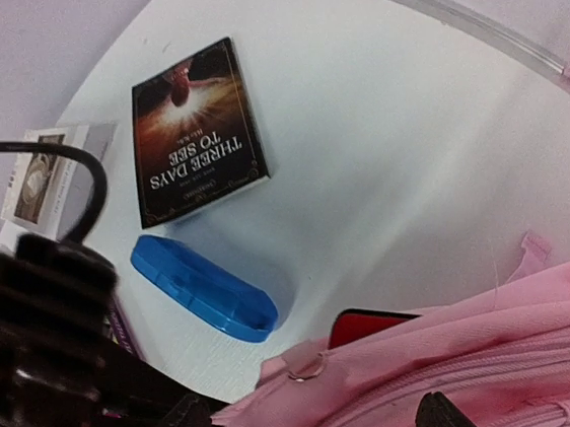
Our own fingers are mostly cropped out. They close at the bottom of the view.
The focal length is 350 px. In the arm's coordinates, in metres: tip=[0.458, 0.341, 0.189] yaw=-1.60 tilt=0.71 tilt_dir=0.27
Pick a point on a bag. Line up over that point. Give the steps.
Bag: pixel (540, 357)
Where the gripper would land: (340, 392)
Gap right in the image ≈ 0.076 m
Gap up in the image ≈ 0.008 m
Image right, in the arm's axes = (cos(yaw), sin(yaw)) = (cos(-1.60), sin(-1.60)) = (-0.029, -1.000)
Image up, in the arm's axes = (-sin(yaw), cos(yaw)) = (1.000, -0.029)
Move = gap right · image right + gap up · image up = 0.076 · (-0.029, -1.000) + 0.008 · (1.000, -0.029) = (0.006, -0.076) m
Goal = tip + move = (0.458, 0.341) + (0.006, -0.076) = (0.464, 0.265) m
Length of the move = √(0.006² + (-0.076)²) = 0.076 m
Already lined up (within 0.02 m)? 0.076 ≥ 0.02, so no
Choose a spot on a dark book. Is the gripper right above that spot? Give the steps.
Dark book: pixel (199, 154)
Where the gripper would land: (340, 392)
Gap right in the image ≈ -0.176 m
Gap up in the image ≈ 0.188 m
Image right, in the arm's axes = (cos(yaw), sin(yaw)) = (cos(-1.60), sin(-1.60)) = (-0.029, -1.000)
Image up, in the arm's axes = (-sin(yaw), cos(yaw)) = (1.000, -0.029)
Move = gap right · image right + gap up · image up = -0.176 · (-0.029, -1.000) + 0.188 · (1.000, -0.029) = (0.193, 0.171) m
Goal = tip + move = (0.458, 0.341) + (0.193, 0.171) = (0.651, 0.512) m
Length of the move = √(0.193² + 0.171²) = 0.258 m
Lined up (within 0.02 m)? 0.258 ≥ 0.02, so no
